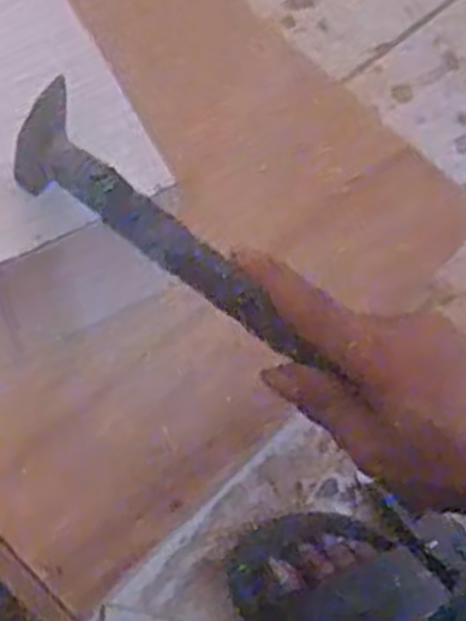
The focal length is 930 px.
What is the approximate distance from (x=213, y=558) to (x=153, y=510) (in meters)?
0.13

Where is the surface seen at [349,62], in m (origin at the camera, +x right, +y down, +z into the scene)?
(0.092, -0.198, 0.784)

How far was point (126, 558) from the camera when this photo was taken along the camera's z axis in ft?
1.64

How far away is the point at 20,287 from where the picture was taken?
52.1 cm

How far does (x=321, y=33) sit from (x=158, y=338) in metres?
0.37

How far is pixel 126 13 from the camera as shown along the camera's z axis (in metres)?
0.62

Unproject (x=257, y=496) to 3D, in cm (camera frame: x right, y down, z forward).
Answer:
(1.7, 13.0, 64.7)

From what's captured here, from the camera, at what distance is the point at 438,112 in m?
0.77

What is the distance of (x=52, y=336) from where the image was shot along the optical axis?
0.52 meters

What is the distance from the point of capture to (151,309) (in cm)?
53.2

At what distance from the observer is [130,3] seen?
2.040ft

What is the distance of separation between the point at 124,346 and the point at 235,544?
18.4 cm

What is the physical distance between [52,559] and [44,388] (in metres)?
0.10

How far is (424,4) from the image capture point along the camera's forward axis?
0.81 metres

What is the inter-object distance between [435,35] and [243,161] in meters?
0.31

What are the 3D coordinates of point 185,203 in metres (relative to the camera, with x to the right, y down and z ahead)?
(-0.028, -0.060, 0.540)

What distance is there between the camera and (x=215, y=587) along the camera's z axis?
620 millimetres
